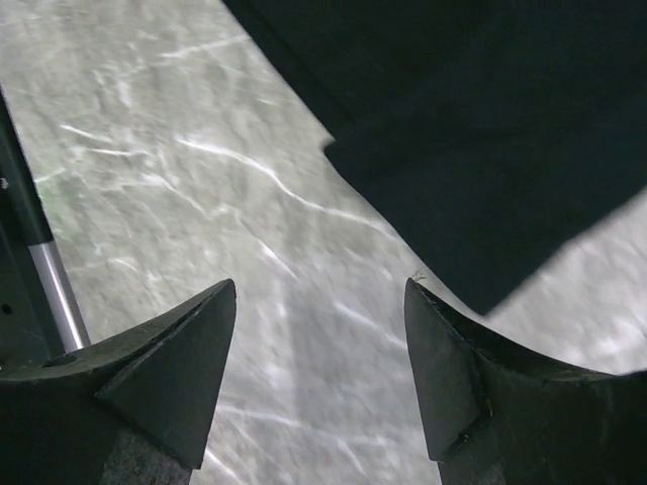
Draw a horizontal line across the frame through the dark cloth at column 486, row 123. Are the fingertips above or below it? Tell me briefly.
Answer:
In the frame, the fingertips are below the dark cloth at column 486, row 123.
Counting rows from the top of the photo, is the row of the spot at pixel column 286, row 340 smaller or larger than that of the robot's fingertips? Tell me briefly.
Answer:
The row number is larger for the spot at pixel column 286, row 340.
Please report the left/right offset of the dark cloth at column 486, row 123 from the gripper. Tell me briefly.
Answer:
Roughly 6.4 centimetres right for the dark cloth.
